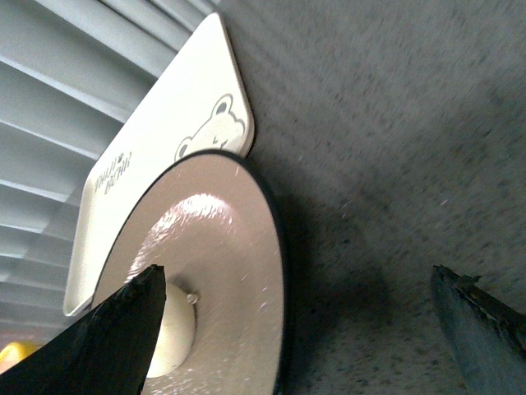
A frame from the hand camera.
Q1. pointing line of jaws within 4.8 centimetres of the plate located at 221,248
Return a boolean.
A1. false

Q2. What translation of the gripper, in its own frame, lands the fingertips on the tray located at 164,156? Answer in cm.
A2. left: 12.4 centimetres / down: 7.7 centimetres / forward: 28.1 centimetres

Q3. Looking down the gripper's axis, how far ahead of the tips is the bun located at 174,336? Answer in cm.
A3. 5.2 centimetres

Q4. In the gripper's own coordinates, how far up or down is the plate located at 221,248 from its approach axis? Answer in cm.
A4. down: 6.4 centimetres

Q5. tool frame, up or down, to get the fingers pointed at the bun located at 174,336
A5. down

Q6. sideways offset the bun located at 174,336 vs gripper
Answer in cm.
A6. left: 6.1 centimetres

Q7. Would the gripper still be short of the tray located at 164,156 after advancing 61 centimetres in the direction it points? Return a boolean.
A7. false

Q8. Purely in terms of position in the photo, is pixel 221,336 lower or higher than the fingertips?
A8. lower

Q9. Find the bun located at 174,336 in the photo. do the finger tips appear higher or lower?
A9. higher

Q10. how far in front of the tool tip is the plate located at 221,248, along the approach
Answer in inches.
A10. 3.7 inches

